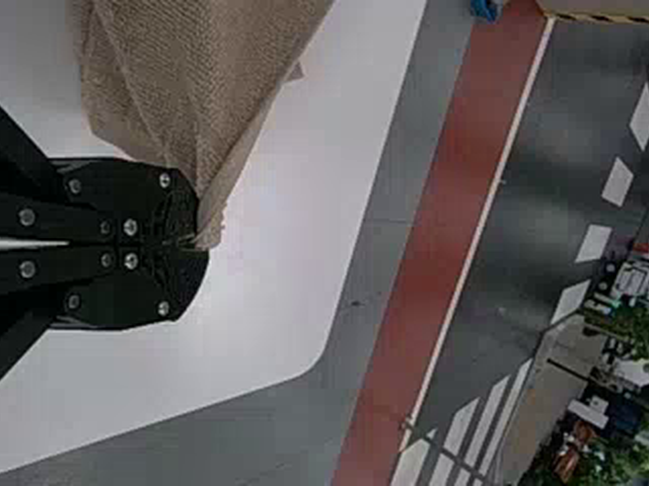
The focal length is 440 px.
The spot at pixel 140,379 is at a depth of 0.37 m.
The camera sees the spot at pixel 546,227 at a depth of 4.14 m.
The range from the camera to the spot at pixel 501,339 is 4.34 m.
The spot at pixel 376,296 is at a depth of 2.21 m.
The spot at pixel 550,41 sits 2.69 m from the camera.
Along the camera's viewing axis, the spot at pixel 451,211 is 2.50 m out.
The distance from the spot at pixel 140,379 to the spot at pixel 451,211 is 2.33 m.
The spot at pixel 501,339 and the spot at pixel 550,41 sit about 2.83 m from each other.
